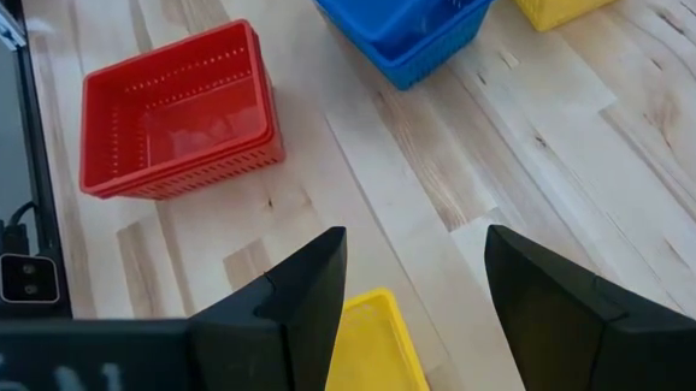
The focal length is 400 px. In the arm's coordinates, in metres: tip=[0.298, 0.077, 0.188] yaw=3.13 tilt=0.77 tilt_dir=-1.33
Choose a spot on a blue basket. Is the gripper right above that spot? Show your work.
Blue basket: pixel (407, 61)
Spot straight below the gripper: (457, 301)
Gap right in the image ≈ -0.023 m
Gap up in the image ≈ 0.175 m
Image right, in the arm's axes = (cos(yaw), sin(yaw)) = (cos(3.13), sin(3.13)) = (-1.000, 0.012)
Image up, in the arm's axes = (-sin(yaw), cos(yaw)) = (-0.012, -1.000)
Move = gap right × image right + gap up × image up = -0.023 × (-1.000, 0.012) + 0.175 × (-0.012, -1.000) = (0.021, -0.175) m
Goal = tip + move = (0.298, 0.077) + (0.021, -0.175) = (0.319, -0.098) m
Distance to move = √(0.021² + (-0.175)²) = 0.176 m
Lined up (within 0.02 m)? 0.176 ≥ 0.02, so no
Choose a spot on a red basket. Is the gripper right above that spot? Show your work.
Red basket: pixel (180, 119)
Spot straight below the gripper: (457, 301)
Gap right in the image ≈ -0.257 m
Gap up in the image ≈ 0.173 m
Image right, in the arm's axes = (cos(yaw), sin(yaw)) = (cos(3.13), sin(3.13)) = (-1.000, 0.012)
Image up, in the arm's axes = (-sin(yaw), cos(yaw)) = (-0.012, -1.000)
Move = gap right × image right + gap up × image up = -0.257 × (-1.000, 0.012) + 0.173 × (-0.012, -1.000) = (0.255, -0.176) m
Goal = tip + move = (0.298, 0.077) + (0.255, -0.176) = (0.553, -0.099) m
Distance to move = √(0.255² + (-0.176)²) = 0.310 m
Lined up (within 0.02 m)? 0.310 ≥ 0.02, so no
